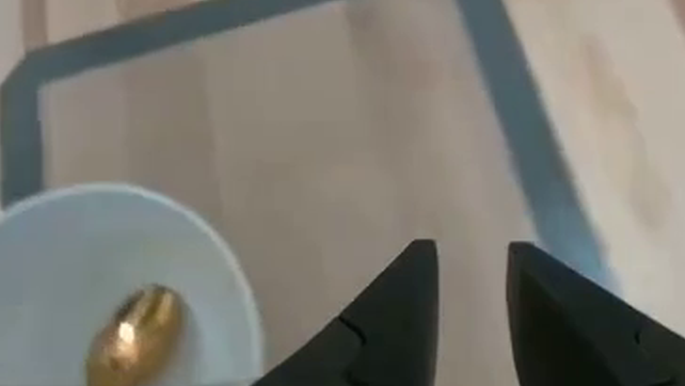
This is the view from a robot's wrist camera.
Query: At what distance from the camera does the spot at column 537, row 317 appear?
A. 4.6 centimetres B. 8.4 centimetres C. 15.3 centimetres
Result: B. 8.4 centimetres
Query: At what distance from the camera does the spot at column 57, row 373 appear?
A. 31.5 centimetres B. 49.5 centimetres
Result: A. 31.5 centimetres
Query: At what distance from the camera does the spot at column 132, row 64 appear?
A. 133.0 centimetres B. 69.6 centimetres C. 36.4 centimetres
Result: C. 36.4 centimetres
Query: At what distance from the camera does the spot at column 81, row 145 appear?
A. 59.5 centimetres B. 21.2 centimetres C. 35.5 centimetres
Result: C. 35.5 centimetres
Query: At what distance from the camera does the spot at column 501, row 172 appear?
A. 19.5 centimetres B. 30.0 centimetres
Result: B. 30.0 centimetres
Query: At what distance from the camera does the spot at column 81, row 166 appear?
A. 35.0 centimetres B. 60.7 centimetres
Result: A. 35.0 centimetres
